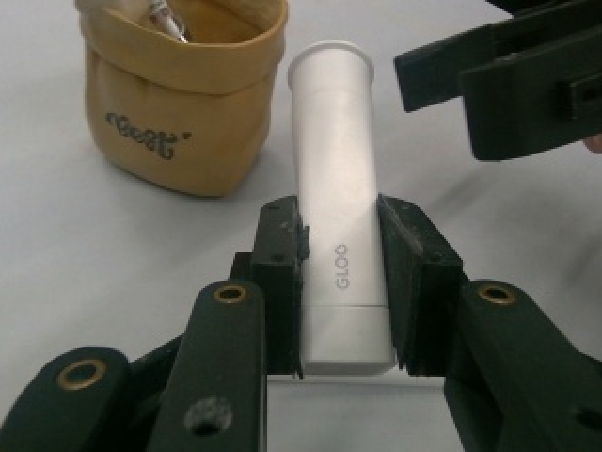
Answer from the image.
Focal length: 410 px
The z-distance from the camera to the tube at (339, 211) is 8.8 cm.
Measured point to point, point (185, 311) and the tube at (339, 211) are 9.4 cm apart.
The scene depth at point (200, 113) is 15.4 cm.
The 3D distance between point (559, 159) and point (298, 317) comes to 26.5 cm.
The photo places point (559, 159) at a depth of 27.2 cm.
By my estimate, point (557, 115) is 9.7 cm from the camera.
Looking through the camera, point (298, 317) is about 7.9 cm away.
